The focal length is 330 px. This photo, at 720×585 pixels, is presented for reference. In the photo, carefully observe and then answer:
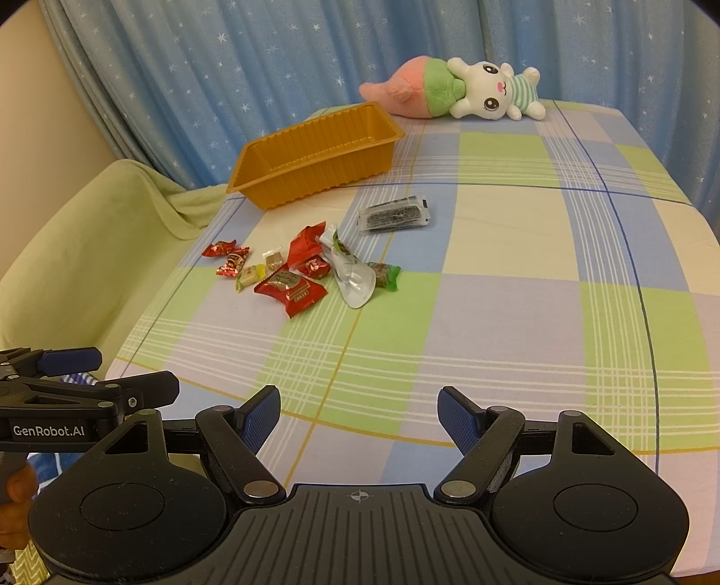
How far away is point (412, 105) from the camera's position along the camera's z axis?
55.5 centimetres

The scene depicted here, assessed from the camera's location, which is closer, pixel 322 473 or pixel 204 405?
pixel 322 473

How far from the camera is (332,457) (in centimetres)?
25.4

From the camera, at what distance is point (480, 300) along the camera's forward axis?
0.310m

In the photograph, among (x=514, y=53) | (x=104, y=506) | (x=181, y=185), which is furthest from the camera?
(x=181, y=185)

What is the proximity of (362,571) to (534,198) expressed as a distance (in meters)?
0.451

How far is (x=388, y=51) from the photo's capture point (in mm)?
690

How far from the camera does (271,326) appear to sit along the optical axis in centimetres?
36.0

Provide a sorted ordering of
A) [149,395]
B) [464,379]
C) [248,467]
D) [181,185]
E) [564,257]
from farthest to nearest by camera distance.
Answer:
[181,185], [564,257], [464,379], [149,395], [248,467]

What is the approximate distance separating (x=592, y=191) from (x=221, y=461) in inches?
19.78

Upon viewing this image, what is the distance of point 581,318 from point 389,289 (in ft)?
0.647

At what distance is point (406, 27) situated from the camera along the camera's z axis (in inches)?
25.50

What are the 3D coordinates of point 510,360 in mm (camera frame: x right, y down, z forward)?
(129, 42, 265)

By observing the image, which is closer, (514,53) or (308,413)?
(308,413)

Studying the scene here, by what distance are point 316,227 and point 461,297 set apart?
0.684ft

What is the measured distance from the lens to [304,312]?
360 millimetres

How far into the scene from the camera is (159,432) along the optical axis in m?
0.070

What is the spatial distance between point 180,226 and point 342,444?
51.25 inches

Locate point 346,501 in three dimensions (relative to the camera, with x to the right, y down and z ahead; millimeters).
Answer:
(-2, 34, 54)

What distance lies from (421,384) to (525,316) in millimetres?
117

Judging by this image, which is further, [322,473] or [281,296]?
[281,296]

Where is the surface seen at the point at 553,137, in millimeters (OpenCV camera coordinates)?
(343, -308, 465)

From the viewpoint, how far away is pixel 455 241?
1.205 feet
